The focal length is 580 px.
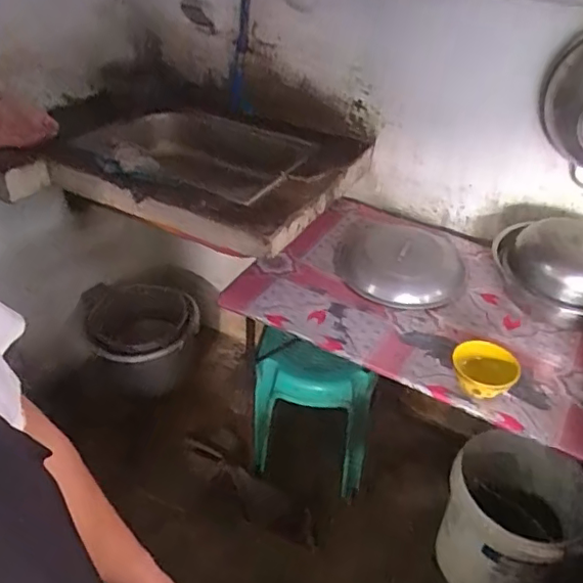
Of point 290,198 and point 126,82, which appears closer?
point 290,198

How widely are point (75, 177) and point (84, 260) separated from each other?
521mm

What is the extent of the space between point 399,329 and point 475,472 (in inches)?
25.11

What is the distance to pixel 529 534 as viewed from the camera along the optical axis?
124.7cm

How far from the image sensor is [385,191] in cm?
150.5

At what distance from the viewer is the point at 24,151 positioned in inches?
54.33

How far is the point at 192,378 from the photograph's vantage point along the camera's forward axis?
6.282 feet

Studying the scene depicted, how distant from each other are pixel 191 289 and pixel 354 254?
86.2 cm

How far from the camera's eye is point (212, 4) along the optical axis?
1371 millimetres

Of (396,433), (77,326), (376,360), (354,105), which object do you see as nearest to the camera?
(376,360)

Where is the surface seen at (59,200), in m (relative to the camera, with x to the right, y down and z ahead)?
(-0.694, -0.271, 1.742)

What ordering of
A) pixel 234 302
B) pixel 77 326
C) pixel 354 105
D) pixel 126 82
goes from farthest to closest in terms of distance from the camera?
pixel 77 326 → pixel 126 82 → pixel 354 105 → pixel 234 302

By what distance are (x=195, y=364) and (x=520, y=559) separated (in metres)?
1.14

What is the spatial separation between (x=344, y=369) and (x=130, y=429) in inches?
28.18

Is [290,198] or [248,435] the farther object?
[248,435]

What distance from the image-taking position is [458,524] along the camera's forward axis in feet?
4.45

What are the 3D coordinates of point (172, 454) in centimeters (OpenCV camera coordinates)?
(-36.1, 49.5, 176.4)

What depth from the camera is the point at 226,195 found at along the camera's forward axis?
4.077ft

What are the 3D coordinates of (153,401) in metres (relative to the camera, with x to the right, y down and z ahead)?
(-0.429, 0.343, 1.815)

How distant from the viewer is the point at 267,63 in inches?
57.46

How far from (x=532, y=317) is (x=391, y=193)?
1.645ft

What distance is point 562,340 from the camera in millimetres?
1169

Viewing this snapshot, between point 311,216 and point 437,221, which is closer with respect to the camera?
point 311,216
